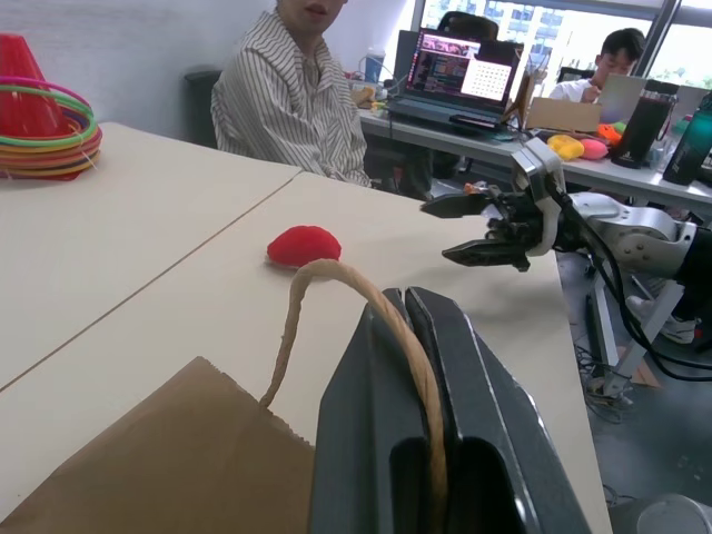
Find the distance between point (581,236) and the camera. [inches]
16.1 inches

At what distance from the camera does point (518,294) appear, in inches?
19.1 inches

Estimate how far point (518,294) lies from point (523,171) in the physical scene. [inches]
5.9 inches

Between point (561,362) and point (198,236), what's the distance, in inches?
16.1 inches

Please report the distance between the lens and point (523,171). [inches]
15.6 inches

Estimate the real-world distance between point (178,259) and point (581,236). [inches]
15.9 inches

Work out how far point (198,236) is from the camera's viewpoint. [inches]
20.4 inches

